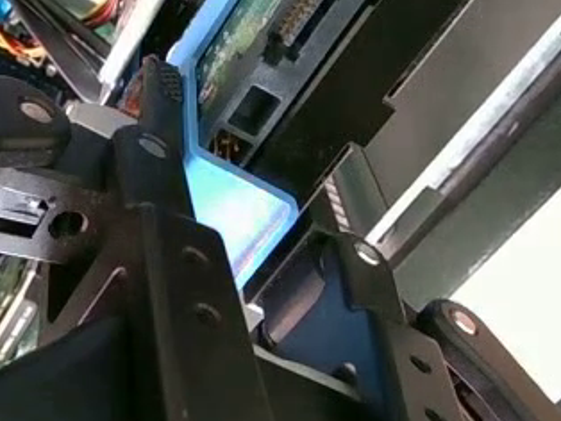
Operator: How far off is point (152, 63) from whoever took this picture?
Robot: Estimated at 153 mm.
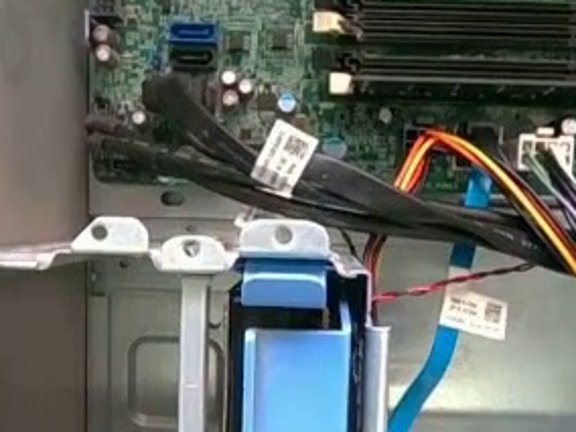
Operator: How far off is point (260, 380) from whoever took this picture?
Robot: Estimated at 158 mm.
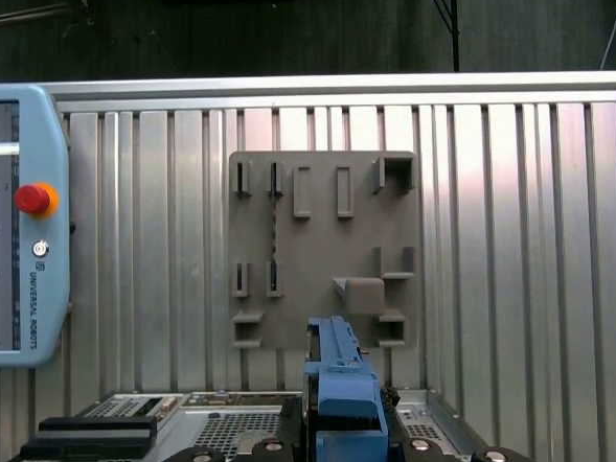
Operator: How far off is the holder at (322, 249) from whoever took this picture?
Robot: Estimated at 451 mm.
